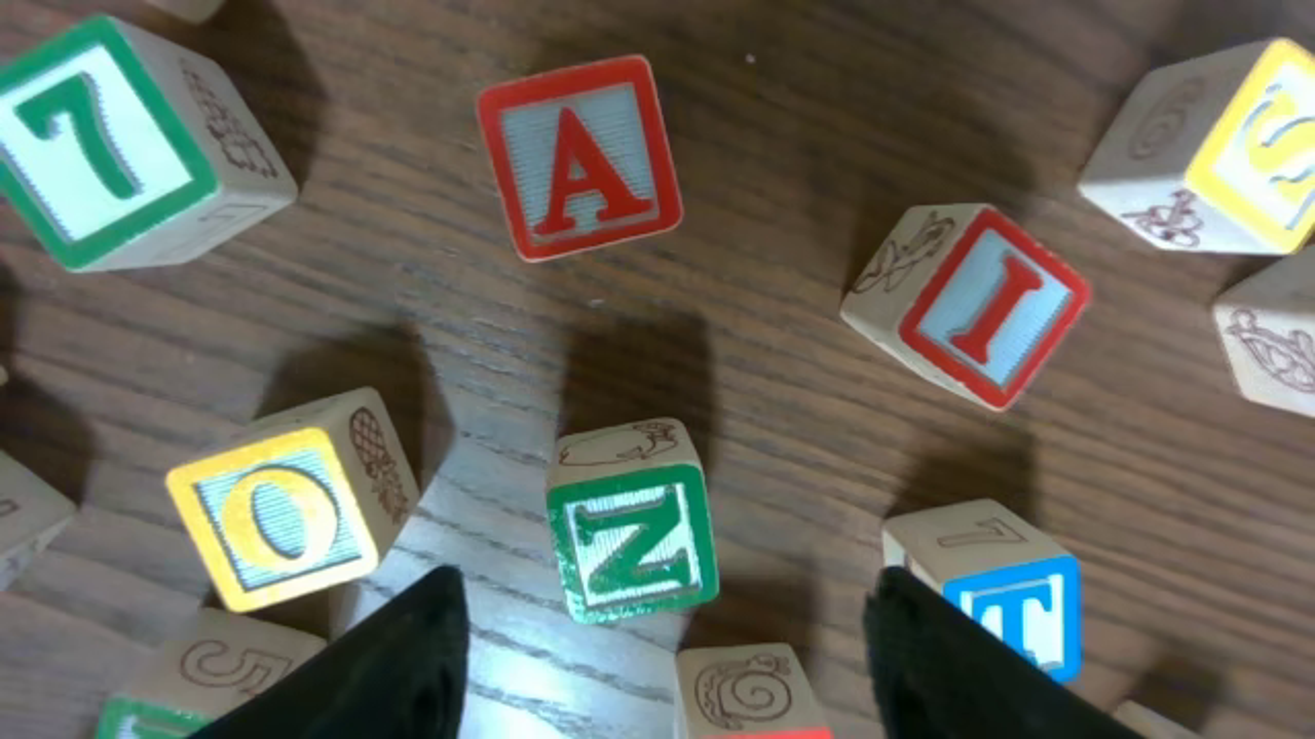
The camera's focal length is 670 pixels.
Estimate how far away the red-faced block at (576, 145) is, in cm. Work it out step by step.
Actual size ≈ 2.9 cm
Endpoints: (559, 70), (600, 246)
Size in the image = √((600 − 559)² + (246 − 70)²) = 181 px
Depth = focal length × actual size ÷ size in the image = 670 × 2.9 ÷ 181 = 10.7 cm
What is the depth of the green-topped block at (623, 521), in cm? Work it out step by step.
Actual size ≈ 2.9 cm
Endpoints: (553, 533), (707, 507)
Size in the image = √((707 − 553)² + (533 − 507)²) = 156 px
Depth = focal length × actual size ÷ size in the image = 670 × 2.9 ÷ 156 = 12.5 cm
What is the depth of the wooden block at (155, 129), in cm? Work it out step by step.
Actual size ≈ 4.0 cm
Endpoints: (19, 209), (230, 86)
Size in the image = √((230 − 19)² + (209 − 86)²) = 244 px
Depth = focal length × actual size ÷ size in the image = 670 × 4.0 ÷ 244 = 11.0 cm
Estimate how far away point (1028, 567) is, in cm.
13.7
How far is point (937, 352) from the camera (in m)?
0.12
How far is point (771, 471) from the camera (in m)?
0.16
